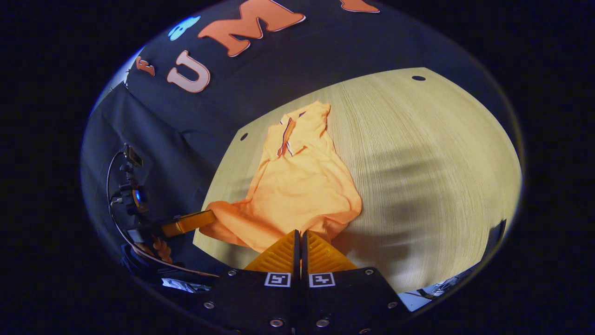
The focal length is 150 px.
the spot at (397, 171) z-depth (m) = 0.202
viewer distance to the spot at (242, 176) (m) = 0.449
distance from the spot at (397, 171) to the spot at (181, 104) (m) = 1.000
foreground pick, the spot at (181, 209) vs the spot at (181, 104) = spot at (181, 104)
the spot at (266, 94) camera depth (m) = 0.597
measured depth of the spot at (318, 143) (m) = 0.330
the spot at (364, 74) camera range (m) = 0.450
